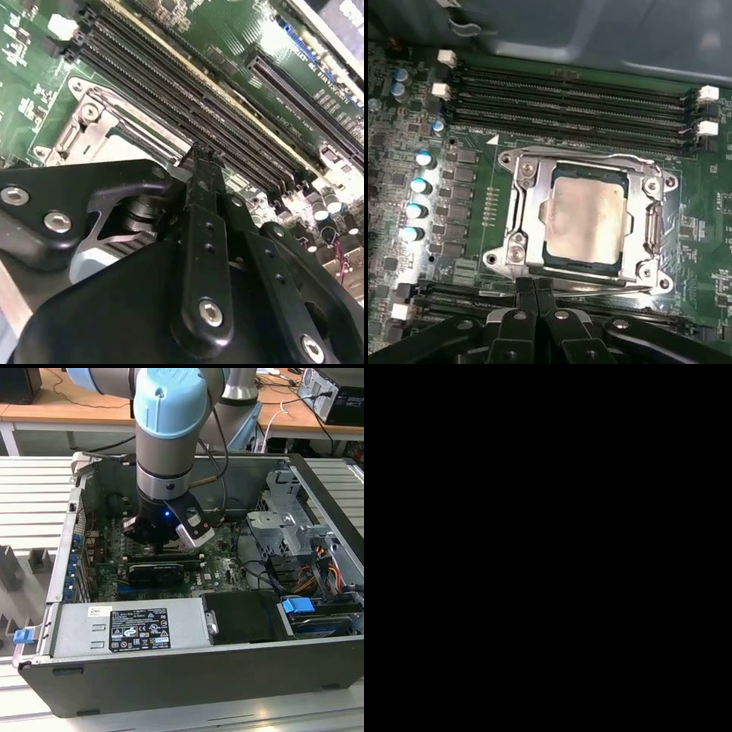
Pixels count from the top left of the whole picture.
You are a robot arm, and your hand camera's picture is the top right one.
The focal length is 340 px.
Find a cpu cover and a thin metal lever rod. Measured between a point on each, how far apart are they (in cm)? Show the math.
Cpu cover: at (530, 202), depth ≈ 18.3 cm
Thin metal lever rod: at (606, 293), depth ≈ 17.8 cm
Difference across the image ≈ 6.2 cm
Depth difference = 18.3 − 17.8 = 0.5 cm
Straight-line distance = √(difference across the image² + depth difference²) = √(6.2² + 0.5²) = 6.2 cm
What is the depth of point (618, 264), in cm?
17.8
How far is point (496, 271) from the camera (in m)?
0.181
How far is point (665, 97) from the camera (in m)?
0.199
